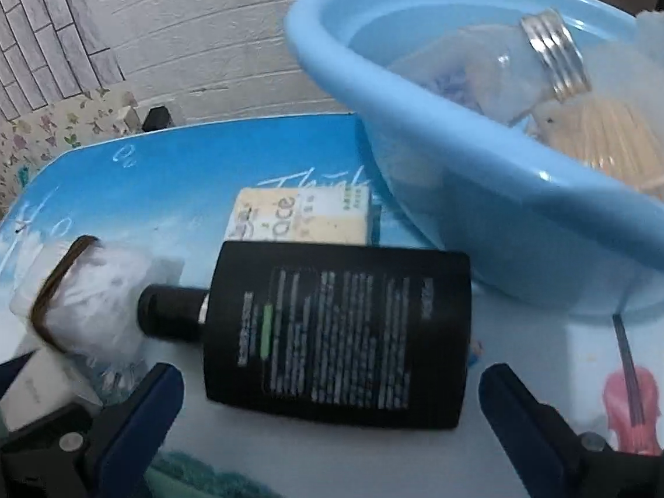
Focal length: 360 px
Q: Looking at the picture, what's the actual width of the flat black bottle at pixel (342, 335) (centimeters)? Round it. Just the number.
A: 6
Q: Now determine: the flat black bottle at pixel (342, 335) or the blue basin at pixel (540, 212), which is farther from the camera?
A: flat black bottle
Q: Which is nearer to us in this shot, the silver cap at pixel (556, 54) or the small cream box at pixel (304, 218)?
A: silver cap
